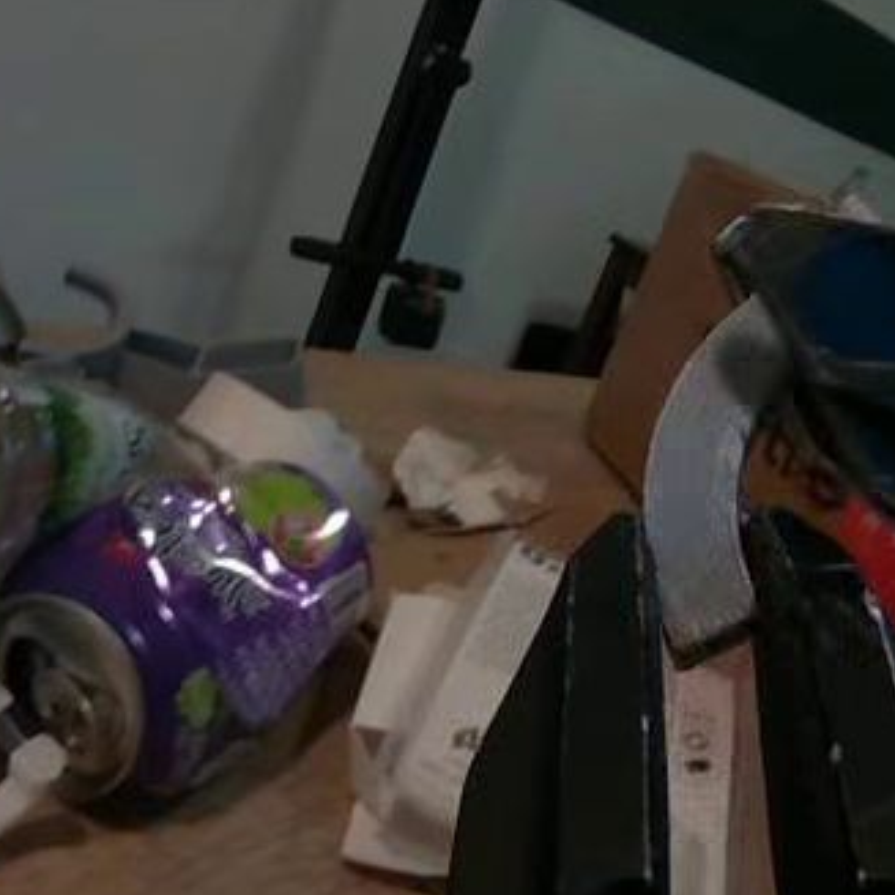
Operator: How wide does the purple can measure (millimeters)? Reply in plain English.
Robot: The span of the purple can from edge to edge is 68 millimeters.
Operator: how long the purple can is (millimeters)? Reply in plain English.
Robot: In real life, the purple can is about 97 millimeters long.
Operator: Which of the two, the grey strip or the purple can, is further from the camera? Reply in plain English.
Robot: Given the grey strip and the purple can, the farther one from the lens is the purple can.
